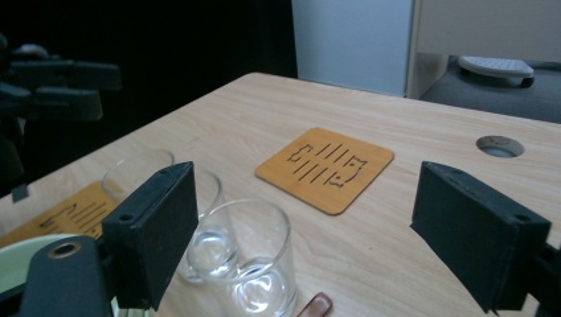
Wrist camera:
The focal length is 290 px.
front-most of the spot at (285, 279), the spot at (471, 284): The spot at (471, 284)
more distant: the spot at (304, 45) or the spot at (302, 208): The spot at (304, 45)
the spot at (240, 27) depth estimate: 164 cm
